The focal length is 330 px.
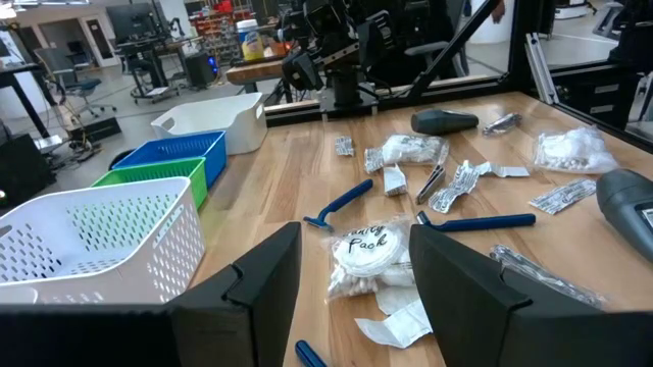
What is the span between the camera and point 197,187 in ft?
1.416

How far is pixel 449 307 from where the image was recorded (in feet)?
0.264

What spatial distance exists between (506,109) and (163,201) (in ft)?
1.768

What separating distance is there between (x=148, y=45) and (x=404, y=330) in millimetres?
4246

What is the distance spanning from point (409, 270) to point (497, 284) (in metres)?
0.212

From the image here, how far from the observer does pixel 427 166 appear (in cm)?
42.4

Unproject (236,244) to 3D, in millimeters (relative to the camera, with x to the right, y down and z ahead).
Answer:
(-96, 60, 345)

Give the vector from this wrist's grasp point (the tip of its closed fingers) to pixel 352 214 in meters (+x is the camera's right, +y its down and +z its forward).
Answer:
(0.016, 0.011, 0.250)

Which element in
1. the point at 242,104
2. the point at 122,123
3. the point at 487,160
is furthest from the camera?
the point at 122,123

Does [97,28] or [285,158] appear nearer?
[285,158]

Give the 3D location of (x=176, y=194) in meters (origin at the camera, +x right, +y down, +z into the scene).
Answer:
(-0.166, 0.008, 0.358)

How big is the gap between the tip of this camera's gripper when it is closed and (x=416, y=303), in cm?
15.7

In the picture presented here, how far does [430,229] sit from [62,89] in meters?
4.562

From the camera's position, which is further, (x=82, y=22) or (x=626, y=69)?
(x=82, y=22)

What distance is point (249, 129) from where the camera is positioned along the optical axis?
0.584 m

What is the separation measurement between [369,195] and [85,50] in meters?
4.737

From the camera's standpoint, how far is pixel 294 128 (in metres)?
0.622

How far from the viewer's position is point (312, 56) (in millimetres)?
525

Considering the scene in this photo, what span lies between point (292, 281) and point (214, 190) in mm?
396

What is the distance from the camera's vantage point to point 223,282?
6.7cm

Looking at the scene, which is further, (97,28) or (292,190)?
(97,28)

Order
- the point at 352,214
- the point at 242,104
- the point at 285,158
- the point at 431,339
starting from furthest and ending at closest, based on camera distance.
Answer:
the point at 242,104, the point at 285,158, the point at 352,214, the point at 431,339

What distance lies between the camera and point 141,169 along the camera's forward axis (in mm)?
489

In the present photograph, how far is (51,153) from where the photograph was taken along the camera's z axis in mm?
3122

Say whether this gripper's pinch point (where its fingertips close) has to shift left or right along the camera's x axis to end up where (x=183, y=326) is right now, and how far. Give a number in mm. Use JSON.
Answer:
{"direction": "left", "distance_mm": 26}

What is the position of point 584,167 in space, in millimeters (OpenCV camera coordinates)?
(283, -21, 362)

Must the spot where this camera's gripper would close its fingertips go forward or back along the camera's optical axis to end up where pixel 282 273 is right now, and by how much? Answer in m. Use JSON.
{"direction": "back", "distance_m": 0.032}
